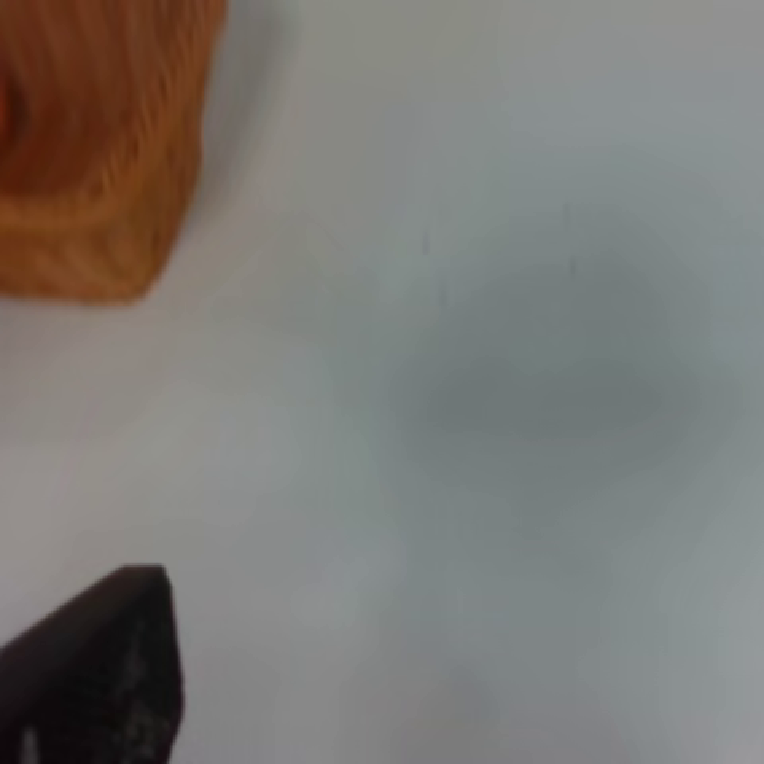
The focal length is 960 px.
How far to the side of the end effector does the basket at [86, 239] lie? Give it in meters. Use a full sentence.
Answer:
The left/right displacement of the basket at [86, 239] relative to the tool tip is 0.188 meters to the left.
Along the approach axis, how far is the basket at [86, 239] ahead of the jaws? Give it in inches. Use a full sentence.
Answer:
Measured along the approach axis, the fingertips are short of the basket at [86, 239] by 12.6 inches.
